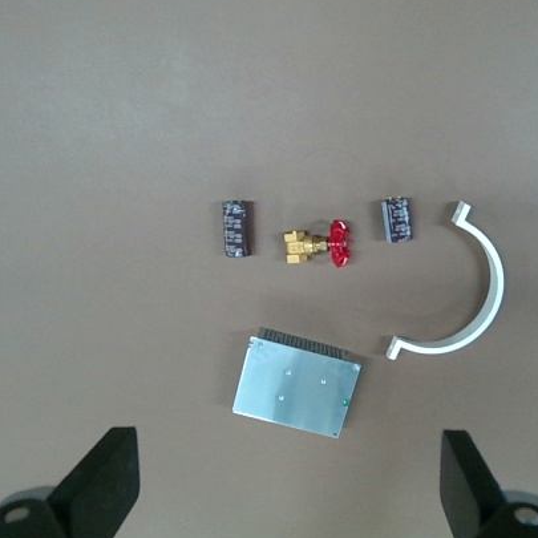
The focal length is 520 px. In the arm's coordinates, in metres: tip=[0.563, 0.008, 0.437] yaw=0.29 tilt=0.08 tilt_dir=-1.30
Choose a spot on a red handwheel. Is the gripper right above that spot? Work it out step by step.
Red handwheel: pixel (340, 243)
Where the gripper would land: (313, 255)
Error right in the picture ~ 0.030 m
Error up in the picture ~ 0.014 m
Picture right, in the arm's axes = (cos(yaw), sin(yaw)) = (cos(0.29), sin(0.29)) = (0.958, 0.286)
Picture up, in the arm's axes = (-sin(yaw), cos(yaw)) = (-0.286, 0.958)
Move = error right * picture right + error up * picture up = 0.030 * (0.958, 0.286) + 0.014 * (-0.286, 0.958) = (0.025, 0.022) m
Target = tip + move = (0.563, 0.008) + (0.025, 0.022) = (0.588, 0.030) m
Distance to move = sqrt(0.025**2 + 0.022**2) = 0.033 m
Lined up (within 0.02 m)? 0.033 >= 0.02, so no
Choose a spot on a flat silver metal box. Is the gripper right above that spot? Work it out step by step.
Flat silver metal box: pixel (292, 383)
Where the gripper would land: (313, 255)
Error right in the picture ~ -0.027 m
Error up in the picture ~ -0.149 m
Picture right, in the arm's axes = (cos(yaw), sin(yaw)) = (cos(0.29), sin(0.29)) = (0.958, 0.286)
Picture up, in the arm's axes = (-sin(yaw), cos(yaw)) = (-0.286, 0.958)
Move = error right * picture right + error up * picture up = -0.027 * (0.958, 0.286) + (-0.149) * (-0.286, 0.958) = (0.017, -0.150) m
Target = tip + move = (0.563, 0.008) + (0.017, -0.150) = (0.580, -0.142) m
Distance to move = sqrt(0.017**2 + (-0.150)**2) = 0.151 m
Lined up (within 0.02 m)? 0.151 >= 0.02, so no
